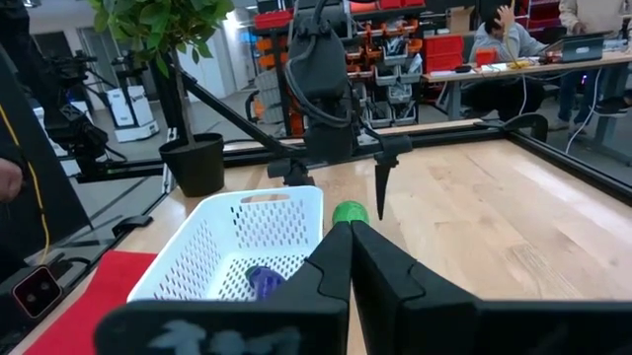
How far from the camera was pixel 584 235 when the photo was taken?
0.358 metres

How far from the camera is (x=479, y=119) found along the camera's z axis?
2.488 feet

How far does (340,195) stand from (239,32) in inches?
163.64

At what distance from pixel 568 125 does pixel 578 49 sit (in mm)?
1092

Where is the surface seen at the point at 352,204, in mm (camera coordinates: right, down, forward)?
(42, 32, 401)

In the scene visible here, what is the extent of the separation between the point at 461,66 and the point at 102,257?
227.8 cm

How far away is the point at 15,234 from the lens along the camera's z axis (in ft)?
5.590

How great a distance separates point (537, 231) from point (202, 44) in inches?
21.37

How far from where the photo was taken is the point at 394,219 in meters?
0.434

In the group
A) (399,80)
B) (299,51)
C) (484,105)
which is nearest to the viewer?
(299,51)

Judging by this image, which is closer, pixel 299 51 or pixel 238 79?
pixel 299 51

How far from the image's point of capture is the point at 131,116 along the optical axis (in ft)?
11.463

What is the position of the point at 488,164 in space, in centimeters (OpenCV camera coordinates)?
(30.0, -2.6, 56.2)

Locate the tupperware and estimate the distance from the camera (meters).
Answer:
(247, 242), 0.389 meters

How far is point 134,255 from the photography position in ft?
1.226

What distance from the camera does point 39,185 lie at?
1817 millimetres

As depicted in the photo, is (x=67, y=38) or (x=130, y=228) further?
(x=67, y=38)

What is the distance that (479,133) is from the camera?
67.2 centimetres
